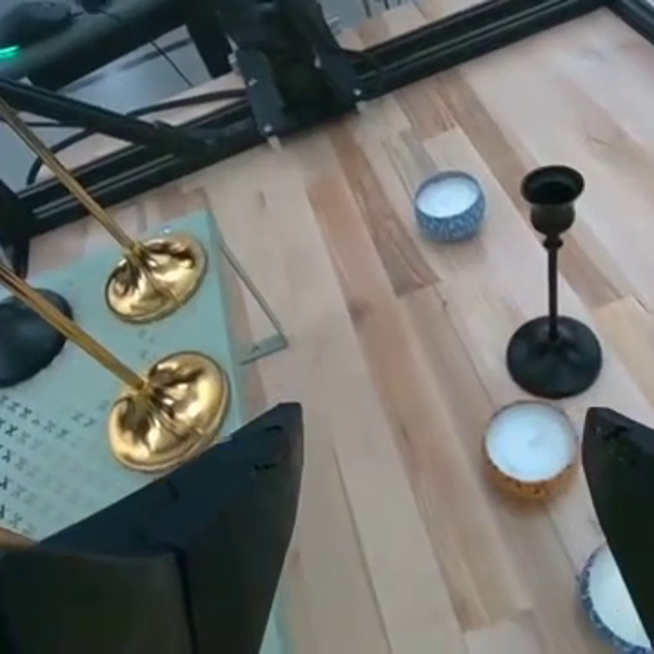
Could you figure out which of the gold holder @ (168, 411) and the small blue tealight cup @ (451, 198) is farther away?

the small blue tealight cup

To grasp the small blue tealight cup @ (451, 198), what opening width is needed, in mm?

60 mm

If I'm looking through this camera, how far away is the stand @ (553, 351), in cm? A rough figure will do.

42 cm

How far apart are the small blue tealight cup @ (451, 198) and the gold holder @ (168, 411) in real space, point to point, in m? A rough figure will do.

0.32 m

